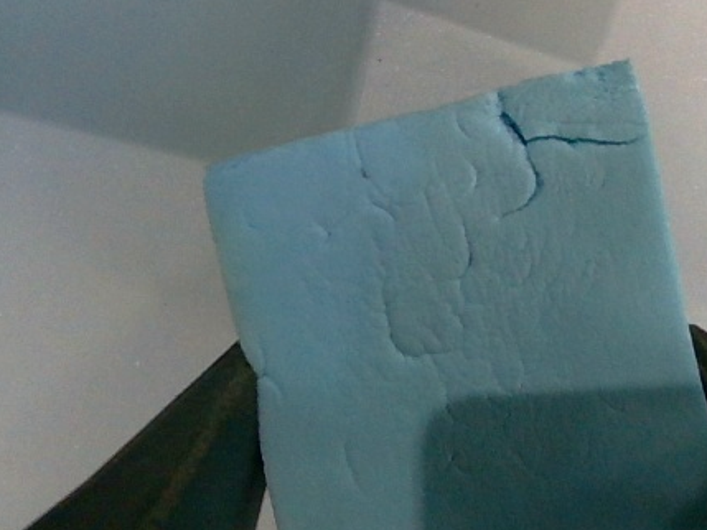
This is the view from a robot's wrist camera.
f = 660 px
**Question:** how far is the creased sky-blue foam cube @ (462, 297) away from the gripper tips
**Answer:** 0.6in

